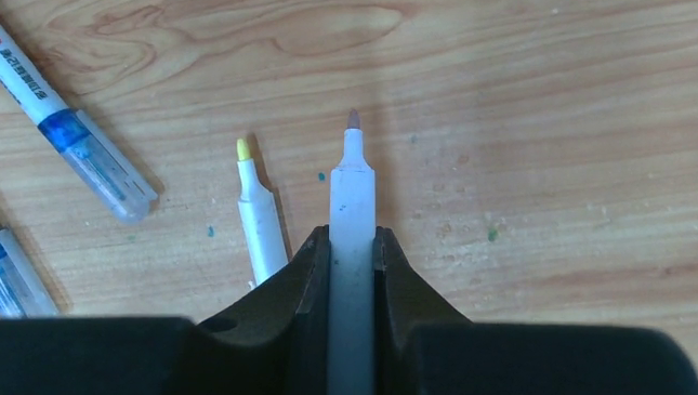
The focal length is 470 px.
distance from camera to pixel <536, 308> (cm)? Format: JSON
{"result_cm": 17.8}
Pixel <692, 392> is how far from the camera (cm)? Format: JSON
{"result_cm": 3.0}
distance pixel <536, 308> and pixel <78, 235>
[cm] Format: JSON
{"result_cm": 17.4}
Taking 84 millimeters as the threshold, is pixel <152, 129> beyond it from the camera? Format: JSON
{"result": true}
